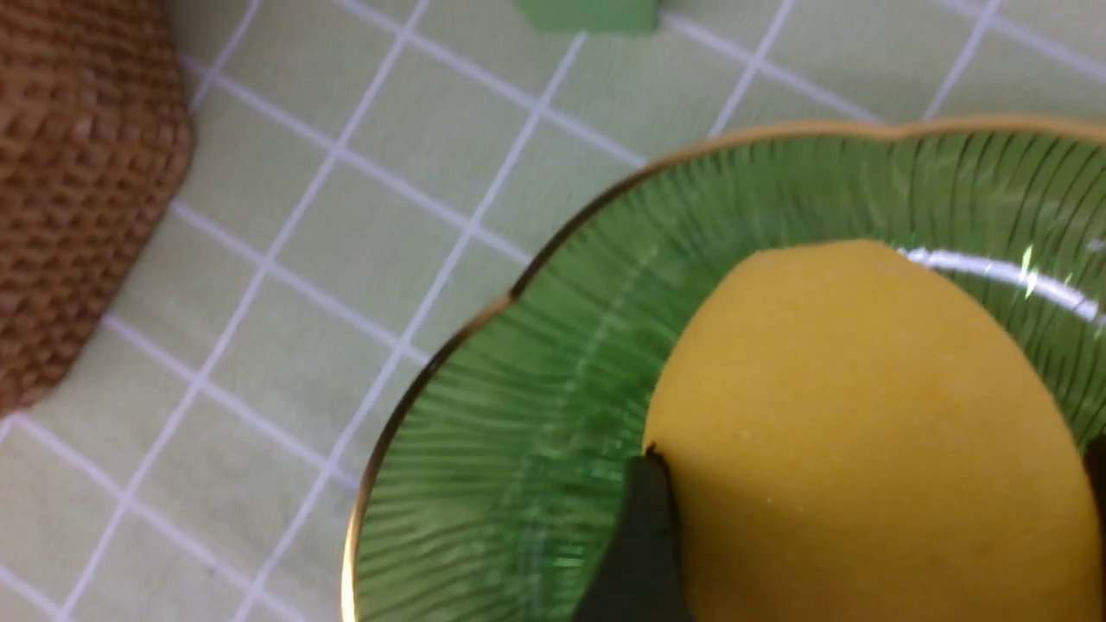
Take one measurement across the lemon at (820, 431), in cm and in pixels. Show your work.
Physical span ≈ 5.5 cm
Edges: (645, 431), (1070, 431)
Span in pixels = 1070 - 645 = 425 px
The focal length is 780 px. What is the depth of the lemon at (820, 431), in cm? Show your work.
Depth = focal length · physical span / span in pixels = 780 · 5.5 / 425 = 10.1 cm
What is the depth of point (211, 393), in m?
0.252
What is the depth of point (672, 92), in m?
0.240
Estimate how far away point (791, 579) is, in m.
0.097
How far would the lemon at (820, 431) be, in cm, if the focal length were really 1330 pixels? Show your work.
Depth = focal length · physical span / span in pixels = 1330 · 5.5 / 425 = 17.2 cm
